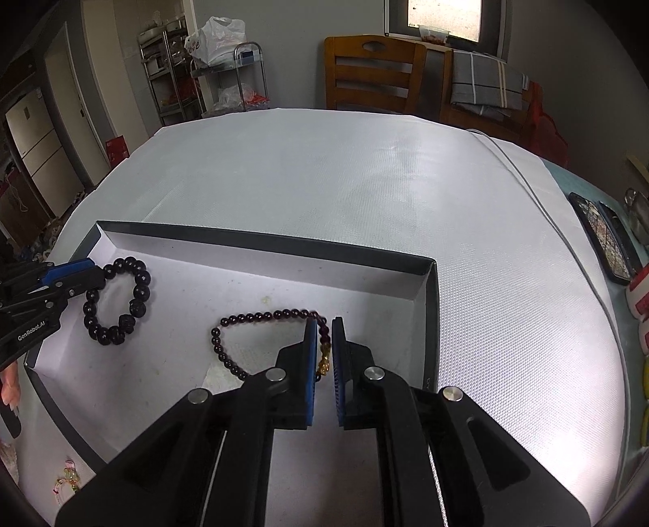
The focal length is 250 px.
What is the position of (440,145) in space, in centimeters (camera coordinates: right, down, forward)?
(16.5, -16.7, 28.8)

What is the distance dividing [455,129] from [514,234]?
0.816 feet

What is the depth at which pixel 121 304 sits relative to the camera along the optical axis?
16.0 centimetres

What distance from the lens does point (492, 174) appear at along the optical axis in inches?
9.70

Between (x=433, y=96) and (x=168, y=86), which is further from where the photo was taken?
(x=168, y=86)

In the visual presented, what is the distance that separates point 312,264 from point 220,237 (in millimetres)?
62

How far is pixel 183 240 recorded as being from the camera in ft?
0.53

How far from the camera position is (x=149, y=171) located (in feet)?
0.99

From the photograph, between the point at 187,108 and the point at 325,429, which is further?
the point at 187,108

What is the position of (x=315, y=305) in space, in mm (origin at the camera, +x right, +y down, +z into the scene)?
(-4, 25, 155)

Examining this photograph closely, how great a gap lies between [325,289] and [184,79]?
2525 mm

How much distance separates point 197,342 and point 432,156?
0.31 meters

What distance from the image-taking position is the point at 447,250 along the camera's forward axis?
17.9cm

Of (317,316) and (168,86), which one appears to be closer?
(317,316)

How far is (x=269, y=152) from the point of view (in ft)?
0.94

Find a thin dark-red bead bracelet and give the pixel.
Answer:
(260, 317)

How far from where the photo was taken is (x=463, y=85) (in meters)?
0.62

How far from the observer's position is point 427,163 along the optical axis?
25.6cm
